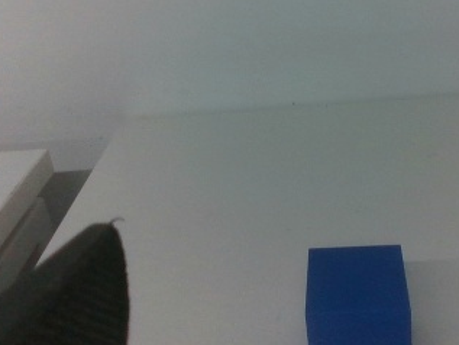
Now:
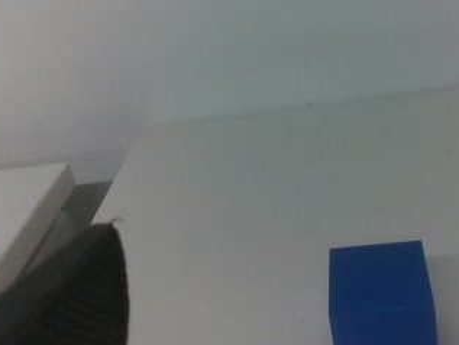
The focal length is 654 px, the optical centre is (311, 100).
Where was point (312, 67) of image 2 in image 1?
[299, 66]
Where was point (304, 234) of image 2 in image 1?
[284, 232]
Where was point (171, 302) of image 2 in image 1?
[146, 294]
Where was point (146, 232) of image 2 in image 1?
[124, 223]
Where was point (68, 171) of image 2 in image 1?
[47, 158]
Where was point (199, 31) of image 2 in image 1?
[187, 23]
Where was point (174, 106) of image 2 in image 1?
[158, 98]
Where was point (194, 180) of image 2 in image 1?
[175, 173]
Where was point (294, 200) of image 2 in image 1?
[275, 198]
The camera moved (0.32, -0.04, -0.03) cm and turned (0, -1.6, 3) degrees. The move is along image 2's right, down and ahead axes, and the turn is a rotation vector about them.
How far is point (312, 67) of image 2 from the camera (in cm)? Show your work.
Same point in image 1: (299, 66)
Lens distortion: small
Without the rotation = (299, 66) rotated by (0, 1.6, -3) degrees = (315, 66)
Shift in x = 315 - 312 = 3 px, too small to triangulate
Estimated depth ≈ 62.9 cm
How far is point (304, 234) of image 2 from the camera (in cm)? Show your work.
Same point in image 1: (284, 232)
Lens distortion: small
Without the rotation = (284, 232) rotated by (0, 1.6, -3) degrees = (309, 233)
Shift in x = 309 - 304 = 5 px, too small to triangulate
Estimated depth ≈ 45.7 cm
